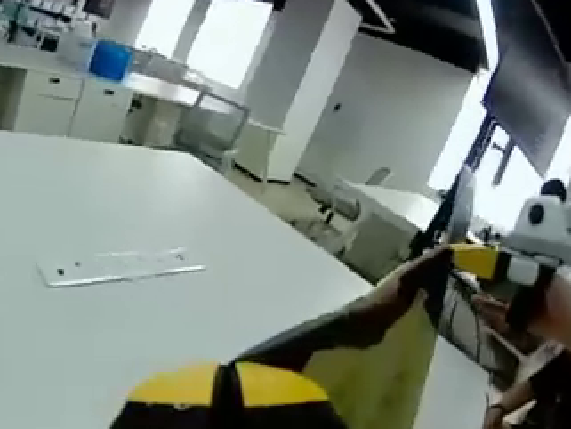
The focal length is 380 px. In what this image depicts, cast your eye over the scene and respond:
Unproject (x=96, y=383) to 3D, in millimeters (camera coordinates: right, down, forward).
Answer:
(-188, 179, 324)

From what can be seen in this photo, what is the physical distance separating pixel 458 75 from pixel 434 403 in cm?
518.0

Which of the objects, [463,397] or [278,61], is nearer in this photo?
[463,397]

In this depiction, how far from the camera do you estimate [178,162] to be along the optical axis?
1.171 meters

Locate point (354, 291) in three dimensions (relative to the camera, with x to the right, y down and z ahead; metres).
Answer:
(0.169, 0.181, 0.875)

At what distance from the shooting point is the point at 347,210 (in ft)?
11.066

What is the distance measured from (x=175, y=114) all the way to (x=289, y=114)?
1804 millimetres

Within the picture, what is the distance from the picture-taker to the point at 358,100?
5304mm

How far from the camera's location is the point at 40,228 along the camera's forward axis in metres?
0.503

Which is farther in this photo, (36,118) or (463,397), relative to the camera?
(36,118)

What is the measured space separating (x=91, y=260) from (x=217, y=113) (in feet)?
8.377

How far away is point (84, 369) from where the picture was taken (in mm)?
332

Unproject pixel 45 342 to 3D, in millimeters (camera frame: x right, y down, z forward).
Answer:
(-255, 144, 329)

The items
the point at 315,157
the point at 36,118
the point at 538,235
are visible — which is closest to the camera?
the point at 538,235

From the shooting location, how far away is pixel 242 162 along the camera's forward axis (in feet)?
14.398

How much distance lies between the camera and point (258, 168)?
4381 mm

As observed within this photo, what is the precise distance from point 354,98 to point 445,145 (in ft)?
4.912

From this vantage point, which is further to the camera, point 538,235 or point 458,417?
point 458,417

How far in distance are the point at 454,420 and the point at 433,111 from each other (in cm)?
499.5

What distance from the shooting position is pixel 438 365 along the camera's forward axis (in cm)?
70.7

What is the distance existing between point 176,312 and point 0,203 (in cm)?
35.7

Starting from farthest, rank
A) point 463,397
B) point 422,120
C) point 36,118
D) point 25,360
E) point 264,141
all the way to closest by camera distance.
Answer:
point 422,120 → point 264,141 → point 36,118 → point 463,397 → point 25,360

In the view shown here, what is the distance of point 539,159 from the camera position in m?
1.001
